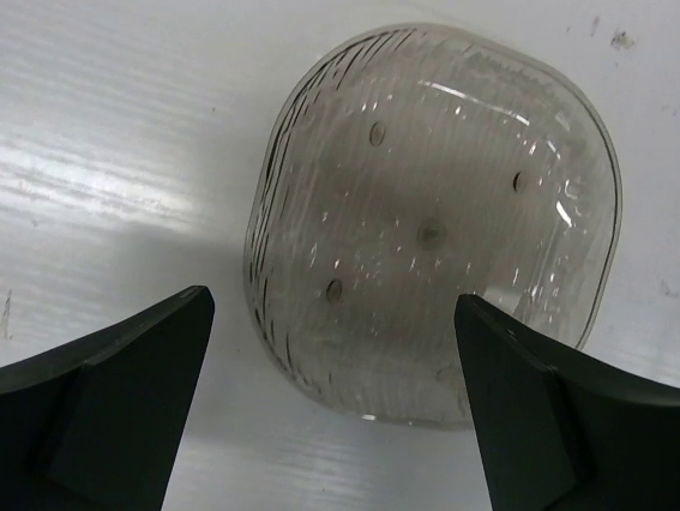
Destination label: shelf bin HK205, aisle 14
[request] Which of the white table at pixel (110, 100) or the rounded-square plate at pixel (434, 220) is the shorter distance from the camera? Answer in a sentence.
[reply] The white table is in front.
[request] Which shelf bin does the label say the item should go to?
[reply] The label says it should go to shelf bin HK205.
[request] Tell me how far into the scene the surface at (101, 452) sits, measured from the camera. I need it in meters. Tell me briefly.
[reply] Estimated at 0.09m.
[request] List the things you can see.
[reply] I can see a clear rounded-square plastic-looking object, a white surface with a few marks, and two black gripper fingers.
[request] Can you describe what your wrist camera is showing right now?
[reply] A clear, rounded-square container or lid rests on a white surface that has some scuffs and dark marks. My two black gripper fingers reach in from the bottom corners, and the right one covers part of the clear object. Light is reflecting off the surface on the left.
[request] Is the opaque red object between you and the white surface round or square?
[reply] The object isn't opaque red; it is see-through and has a rounded-square outline.
